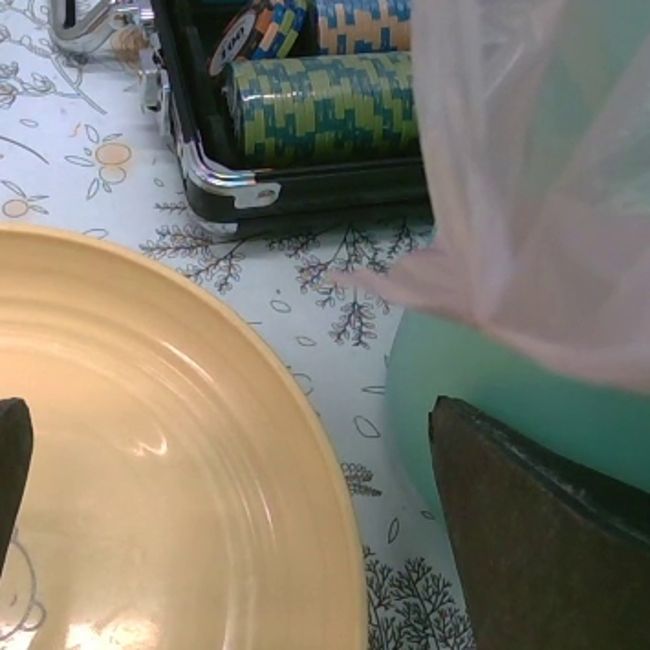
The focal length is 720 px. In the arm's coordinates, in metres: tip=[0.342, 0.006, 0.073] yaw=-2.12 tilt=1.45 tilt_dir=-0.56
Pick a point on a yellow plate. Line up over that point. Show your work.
Yellow plate: at (180, 608)
Where the gripper would land: (212, 503)
Error right in the picture ≈ -0.008 m
Error up in the picture ≈ -0.027 m
Picture right, in the arm's axes = (cos(yaw), sin(yaw)) = (cos(-2.12), sin(-2.12)) = (-0.522, -0.853)
Picture up, in the arm's axes = (-sin(yaw), cos(yaw)) = (0.853, -0.522)
Move = error right * picture right + error up * picture up = -0.008 * (-0.522, -0.853) + (-0.027) * (0.853, -0.522) = (-0.019, 0.021) m
New position = tip + move = (0.342, 0.006) + (-0.019, 0.021) = (0.323, 0.027) m
Distance to move = sqrt((-0.019)^2 + 0.021^2) = 0.028 m
Already lined up (within 0.02 m)? 0.028 >= 0.02, so no
